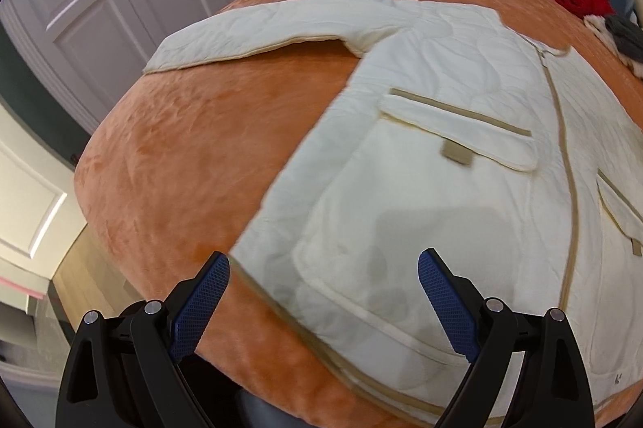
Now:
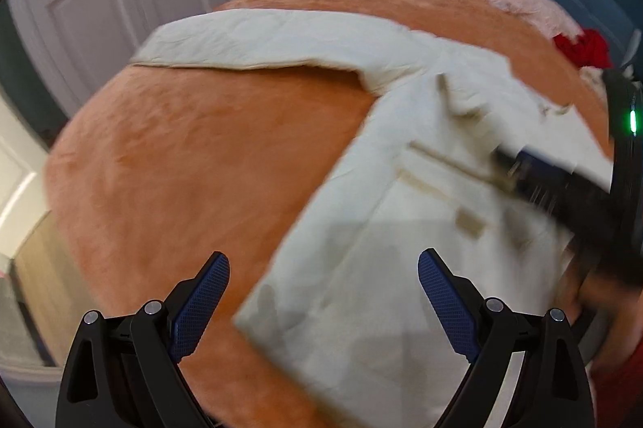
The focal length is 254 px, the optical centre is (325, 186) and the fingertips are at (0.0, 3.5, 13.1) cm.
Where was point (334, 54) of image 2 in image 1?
[318, 29]
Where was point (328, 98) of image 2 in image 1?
[318, 67]
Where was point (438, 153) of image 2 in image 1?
[422, 95]
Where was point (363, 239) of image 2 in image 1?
[345, 172]
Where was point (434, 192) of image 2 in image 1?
[419, 129]
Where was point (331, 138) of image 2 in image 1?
[320, 99]
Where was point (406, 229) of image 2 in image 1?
[389, 162]
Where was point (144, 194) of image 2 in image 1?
[160, 172]
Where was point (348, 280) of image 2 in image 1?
[331, 210]
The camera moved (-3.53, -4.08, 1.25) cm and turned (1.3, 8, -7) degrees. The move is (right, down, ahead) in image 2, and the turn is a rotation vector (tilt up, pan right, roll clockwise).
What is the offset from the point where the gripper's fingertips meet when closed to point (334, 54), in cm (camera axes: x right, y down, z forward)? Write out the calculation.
In image 1: (318, 29)
Lens distortion: large, but it has little effect on this depth
With the camera's turn undone = (318, 29) rotated by (-1.3, -8, 7) degrees = (301, 34)
Disparity in x = 301 - 334 = -33 px
Pixels from centre = 301 - 325 = -24 px
Depth = (focal length · move right - pixels from centre · move ahead) / disparity = (254 · (-3.53) - (-24) · 1.25) / (-33) = (-896.62 - (-30)) / (-33) = -866.62 / (-33) = 26.3 cm
Right of the camera ≈ 1.1 cm
Down from the camera ≈ -15.2 cm
From the fingertips = (right, down, depth) - fingertips = (1.1, -15.2, 26.3) - (0.0, 3.5, 13.1) = (1.1, -18.7, 13.2) cm
Between the fingers? no
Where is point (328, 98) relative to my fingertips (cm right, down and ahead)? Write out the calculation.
In image 1: (318, 67)
Lens distortion: small
With the camera's turn undone = (318, 67) rotated by (-1.3, -8, 7) degrees = (297, 71)
Disparity in x = 297 - 328 = -31 px
Pixels from centre = 297 - 325 = -28 px
Depth = (focal length · move right - pixels from centre · move ahead) / disparity = (254 · (-3.53) - (-28) · 1.25) / (-31) = (-896.62 - (-35)) / (-31) = -861.62 / (-31) = 27.8 cm
Right of the camera ≈ 0.4 cm
Down from the camera ≈ -10.1 cm
From the fingertips = (right, down, depth) - fingertips = (0.4, -10.1, 27.8) - (0.0, 3.5, 13.1) = (0.4, -13.6, 14.7) cm
Between the fingers? no
